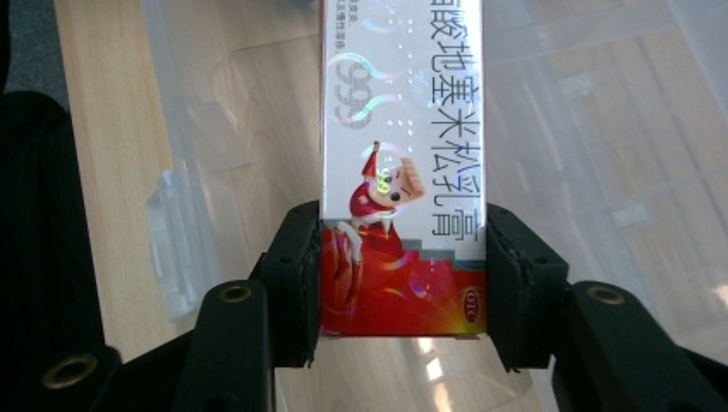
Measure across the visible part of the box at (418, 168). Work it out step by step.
Real span ≈ 4.0 cm
Edge pixels: (323, 168), (485, 168)
Apparent span = 485 - 323 = 162 px
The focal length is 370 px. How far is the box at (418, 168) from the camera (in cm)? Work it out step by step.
Distance = focal length · real span / apparent span = 370 · 4.0 / 162 = 9.1 cm
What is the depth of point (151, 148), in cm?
26.6
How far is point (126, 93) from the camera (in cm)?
27.2
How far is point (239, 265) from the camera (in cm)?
25.7
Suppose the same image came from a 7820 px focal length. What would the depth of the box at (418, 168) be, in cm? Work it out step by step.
Distance = focal length · real span / apparent span = 7820 · 4.0 / 162 = 193.1 cm
